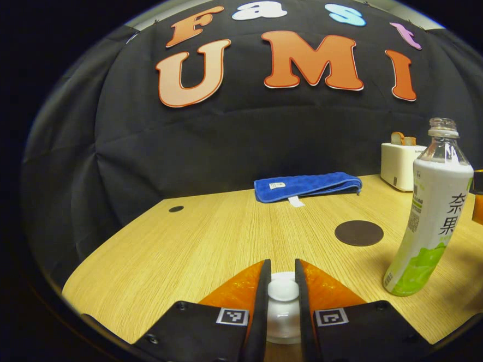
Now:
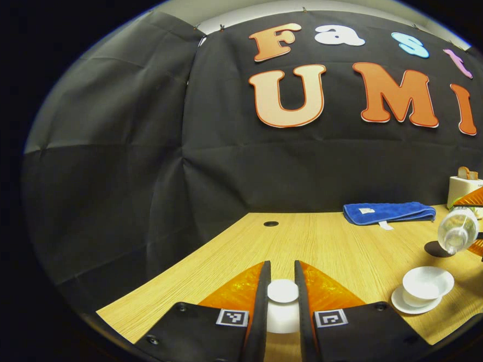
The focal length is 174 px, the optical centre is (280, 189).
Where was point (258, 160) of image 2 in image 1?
[161, 143]
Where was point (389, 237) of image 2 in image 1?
[294, 216]
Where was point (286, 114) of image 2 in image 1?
[186, 92]
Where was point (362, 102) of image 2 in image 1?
[267, 69]
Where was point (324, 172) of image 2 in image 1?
[226, 148]
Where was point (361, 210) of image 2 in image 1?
[271, 185]
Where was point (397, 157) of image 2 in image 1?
[310, 124]
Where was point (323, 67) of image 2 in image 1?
[228, 41]
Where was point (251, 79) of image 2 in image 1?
[158, 65]
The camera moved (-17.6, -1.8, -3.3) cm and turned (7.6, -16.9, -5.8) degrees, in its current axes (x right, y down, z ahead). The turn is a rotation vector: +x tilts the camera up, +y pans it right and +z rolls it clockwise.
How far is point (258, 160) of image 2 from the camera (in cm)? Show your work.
Match in image 1: (161, 143)
Lens distortion: too large to triangulate
Depth by eye ~ 72.9 cm
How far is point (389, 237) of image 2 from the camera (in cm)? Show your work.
Match in image 1: (294, 216)
Lens distortion: too large to triangulate
Depth by eye ~ 42.6 cm
